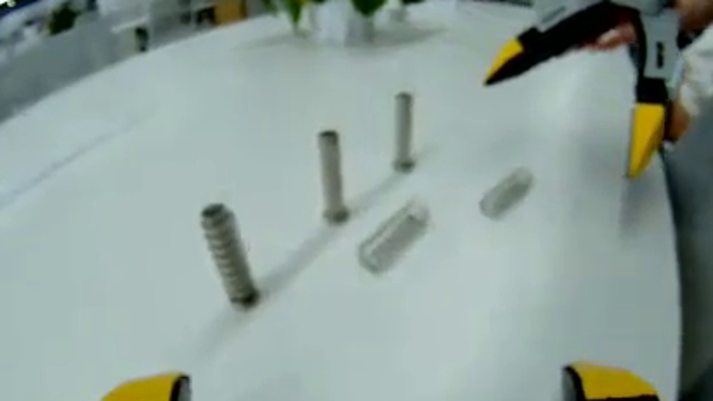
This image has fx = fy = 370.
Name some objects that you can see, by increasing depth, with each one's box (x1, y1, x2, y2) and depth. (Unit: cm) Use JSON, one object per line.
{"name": "gray metal rod", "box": [201, 203, 258, 309], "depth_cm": 15.1}
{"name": "gray metal rod", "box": [317, 130, 349, 224], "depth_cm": 22.6}
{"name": "gray metal rod", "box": [392, 92, 415, 172], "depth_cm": 27.5}

